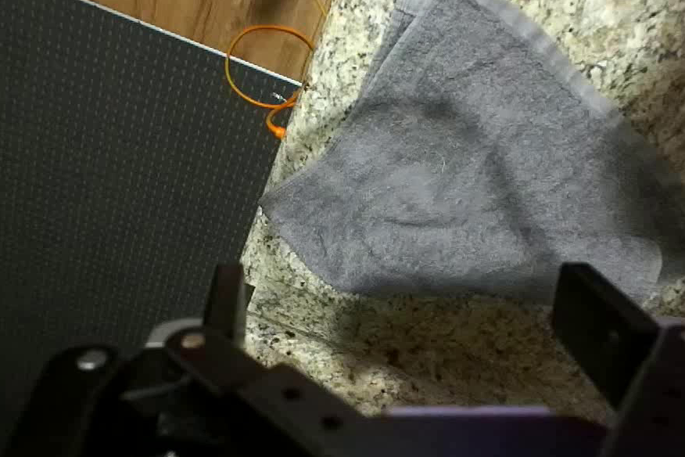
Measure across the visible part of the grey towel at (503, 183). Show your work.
Physical size: about 27.1 cm
Endpoints: (388, 293), (598, 94)
Size in pixels = sqrt((598 - 388)^2 + (293 - 94)^2) = 289 px
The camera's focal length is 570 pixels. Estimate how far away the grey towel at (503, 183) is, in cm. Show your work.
Depth = focal length * physical size / size in pixels = 570 * 27.1 / 289 = 53.4 cm
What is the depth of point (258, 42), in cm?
139.7
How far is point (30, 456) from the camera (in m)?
0.084
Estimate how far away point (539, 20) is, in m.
0.513
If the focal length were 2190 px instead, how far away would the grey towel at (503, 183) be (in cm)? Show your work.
Depth = focal length * physical size / size in pixels = 2190 * 27.1 / 289 = 205.4 cm
